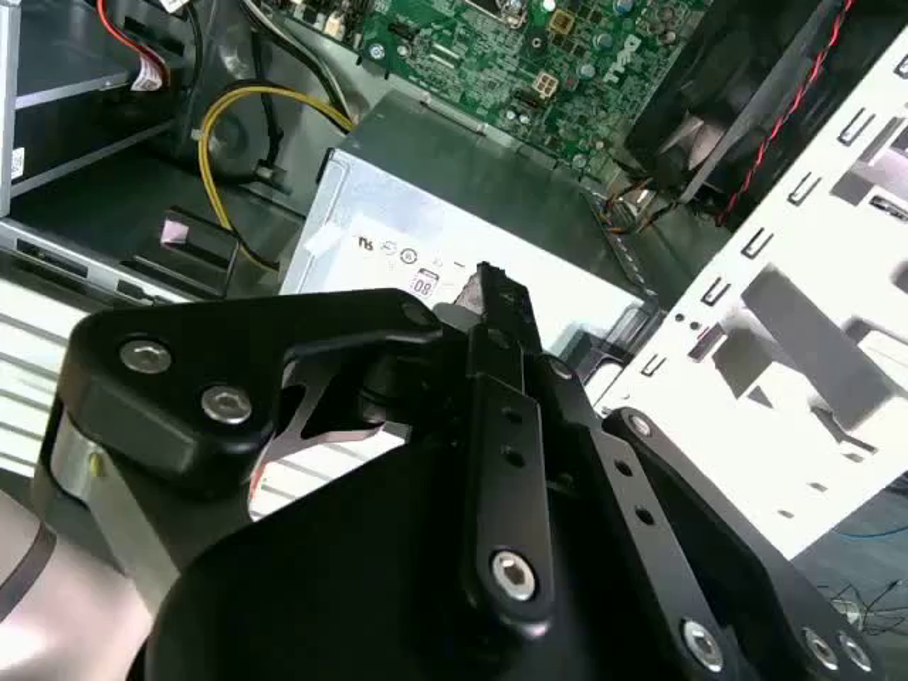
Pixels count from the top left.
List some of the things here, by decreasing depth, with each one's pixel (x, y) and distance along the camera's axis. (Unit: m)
green motherboard: [569, 80]; 0.309 m
yellow cable: [226, 101]; 0.278 m
black computer fan: [756, 80]; 0.185 m

